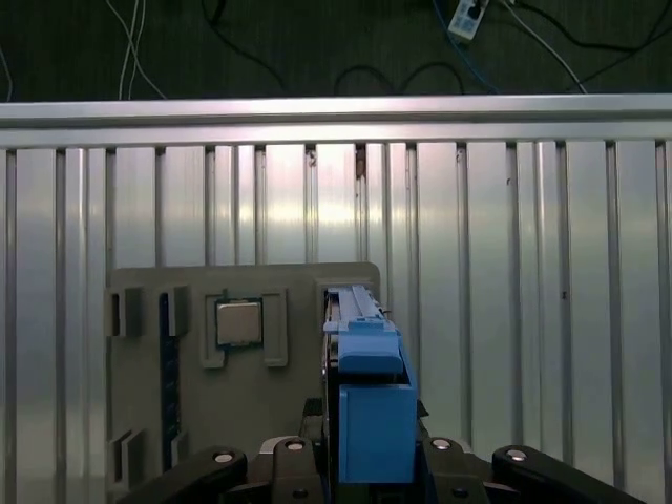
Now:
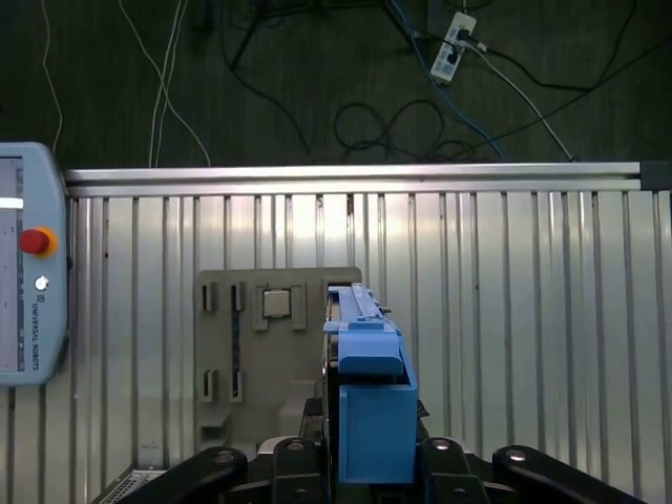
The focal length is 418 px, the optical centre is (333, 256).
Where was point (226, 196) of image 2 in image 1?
[158, 148]
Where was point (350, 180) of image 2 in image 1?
[358, 122]
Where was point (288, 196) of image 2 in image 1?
[259, 148]
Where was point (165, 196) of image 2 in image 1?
[59, 148]
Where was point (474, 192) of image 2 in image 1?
[561, 141]
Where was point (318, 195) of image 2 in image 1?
[309, 146]
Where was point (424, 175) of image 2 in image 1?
[477, 114]
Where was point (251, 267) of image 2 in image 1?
[199, 264]
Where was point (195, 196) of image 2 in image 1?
[109, 148]
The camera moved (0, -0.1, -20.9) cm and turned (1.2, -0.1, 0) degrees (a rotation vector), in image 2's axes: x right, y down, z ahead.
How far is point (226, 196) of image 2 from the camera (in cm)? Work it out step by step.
In image 1: (158, 148)
Lens distortion: small
Corrected for the turn = (158, 148) rotated by (-1.2, 0.1, 0) degrees = (160, 157)
Disparity in x = 160 - 226 = -66 px
Pixels from centre = 160 - 333 = -173 px
Depth = (focal length * move right - pixels from centre * move ahead) / disparity = (418 * 0 - (-173) * (-20.9)) / (-66) = (0 - 3615.7) / (-66) = -3615.7 / (-66) = 54.8 cm
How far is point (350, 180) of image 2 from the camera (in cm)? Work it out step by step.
In image 1: (358, 122)
Lens distortion: small
Corrected for the turn = (358, 122) rotated by (-1.2, 0.1, 0) degrees = (359, 132)
Disparity in y = 132 - 180 = -48 px
Pixels from centre = 132 - 256 = -124 px
Depth = (focal length * move down - pixels from centre * move ahead) / disparity = (418 * (-0.1) - (-124) * (-20.9)) / (-48) = (-41.8 - 2591.6) / (-48) = -2633.4 / (-48) = 54.9 cm
